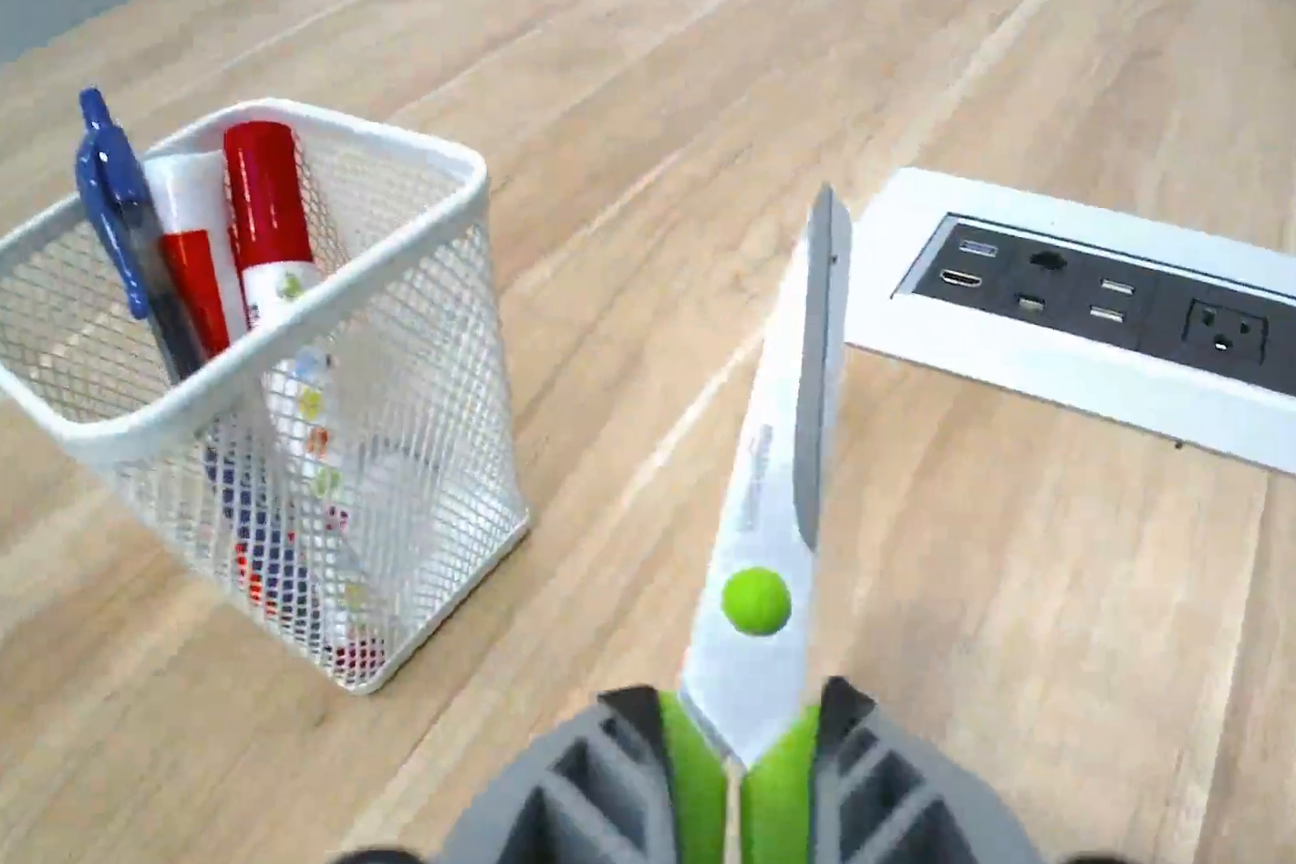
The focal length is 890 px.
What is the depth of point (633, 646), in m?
0.225
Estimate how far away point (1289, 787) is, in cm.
18.6
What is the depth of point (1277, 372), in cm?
27.6
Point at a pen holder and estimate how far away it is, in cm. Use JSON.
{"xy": [347, 557], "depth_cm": 18.6}
